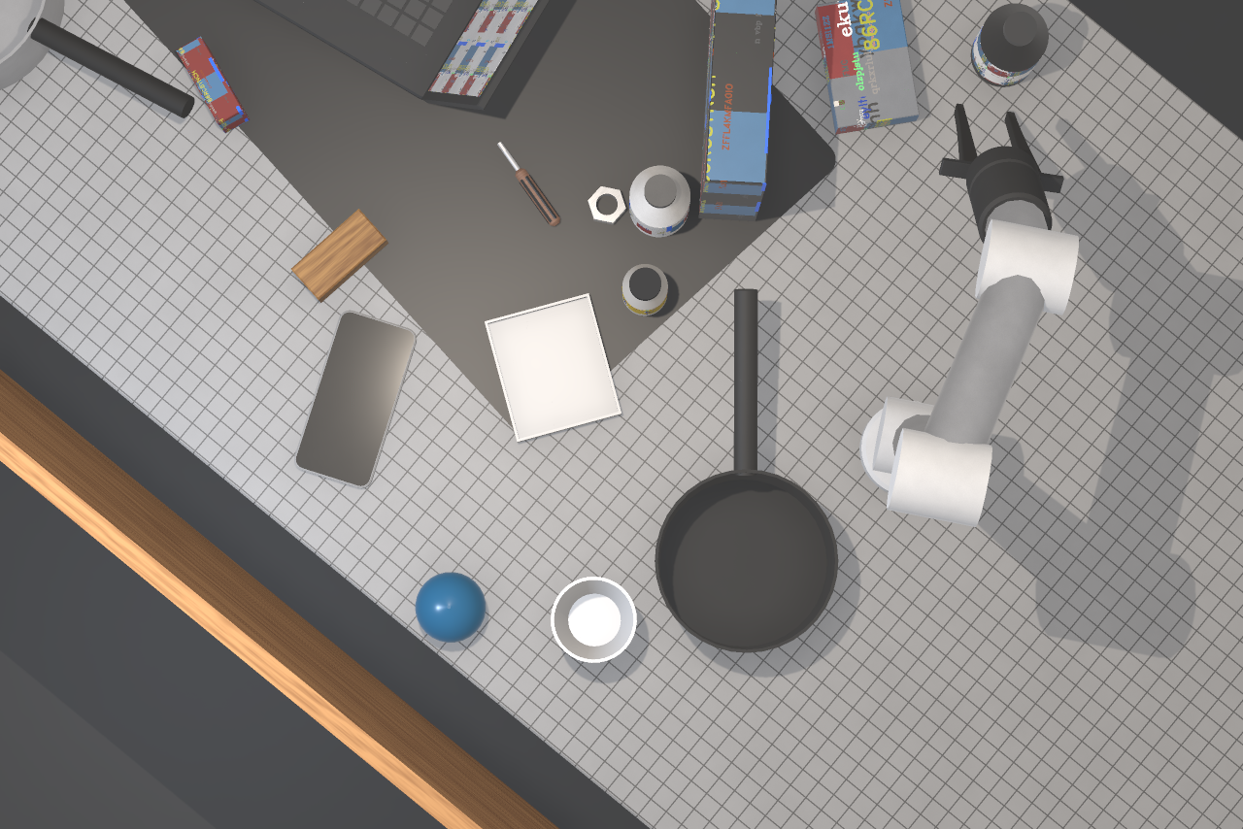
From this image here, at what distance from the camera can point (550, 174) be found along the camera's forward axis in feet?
11.302

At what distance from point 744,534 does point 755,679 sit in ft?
0.452

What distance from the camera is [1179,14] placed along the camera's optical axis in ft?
13.631

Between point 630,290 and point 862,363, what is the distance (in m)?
0.249

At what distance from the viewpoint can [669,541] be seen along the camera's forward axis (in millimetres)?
3420

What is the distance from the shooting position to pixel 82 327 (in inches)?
135.32

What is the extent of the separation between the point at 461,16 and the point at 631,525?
20.20 inches

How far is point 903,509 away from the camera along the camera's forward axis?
9.677 ft

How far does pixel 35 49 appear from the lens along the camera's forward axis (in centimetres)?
339.7

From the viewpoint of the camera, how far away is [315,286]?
3405 mm

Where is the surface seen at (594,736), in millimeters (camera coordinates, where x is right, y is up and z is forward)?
(-25, -305, 3413)

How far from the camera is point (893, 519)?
3.425 m

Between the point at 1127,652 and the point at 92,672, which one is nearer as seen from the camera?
the point at 1127,652

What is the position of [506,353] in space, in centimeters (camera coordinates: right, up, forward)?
(-11.0, 5.8, 343.1)

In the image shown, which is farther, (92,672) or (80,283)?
(92,672)

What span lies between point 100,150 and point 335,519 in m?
0.420
